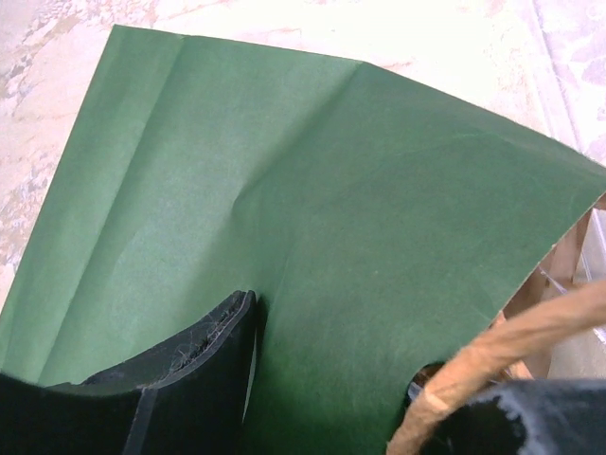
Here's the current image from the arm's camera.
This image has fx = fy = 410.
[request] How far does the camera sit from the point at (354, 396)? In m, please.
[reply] Close to 0.092 m.
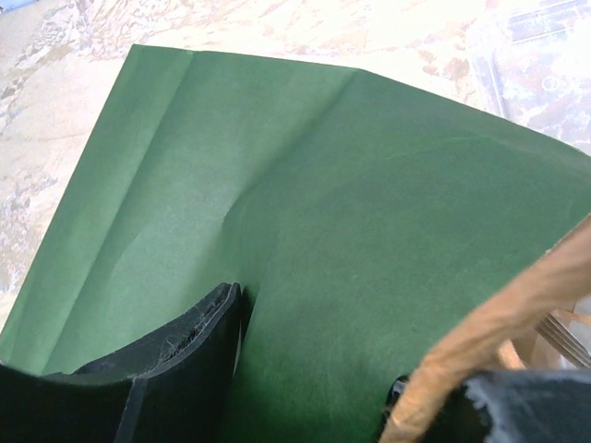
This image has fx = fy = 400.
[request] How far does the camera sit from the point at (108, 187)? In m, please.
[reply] Close to 0.236 m.
